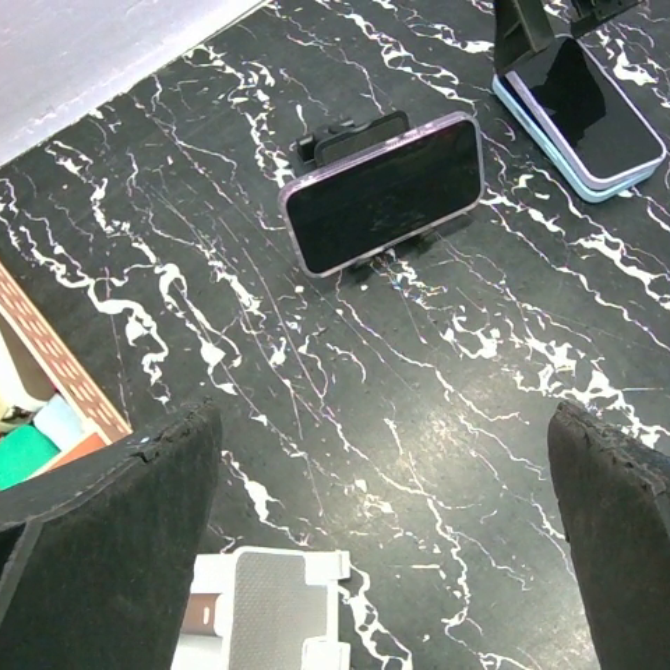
- Report the distance the black stand at (349, 136) lies ahead of the fingertips along the gripper's heading. Give it in inches. Answer in a sentence.
- The black stand at (349, 136) is 10.8 inches ahead.
- Compared with the jaws, is the black stand at (349, 136) on the left or the right? Tell me briefly.
- Should be left.
